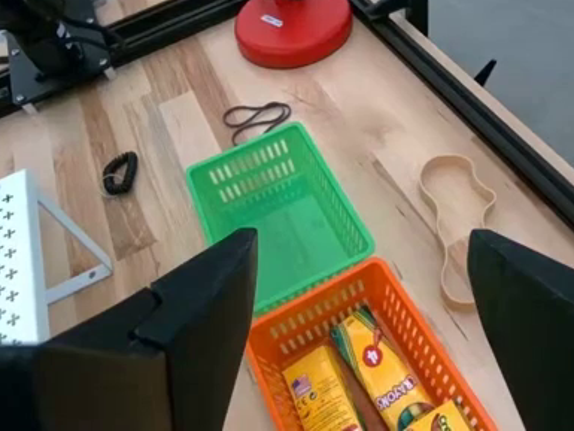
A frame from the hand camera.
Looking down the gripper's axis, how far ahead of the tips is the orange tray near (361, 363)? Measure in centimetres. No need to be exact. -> 17 cm
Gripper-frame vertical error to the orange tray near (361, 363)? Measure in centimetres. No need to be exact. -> 19 cm down
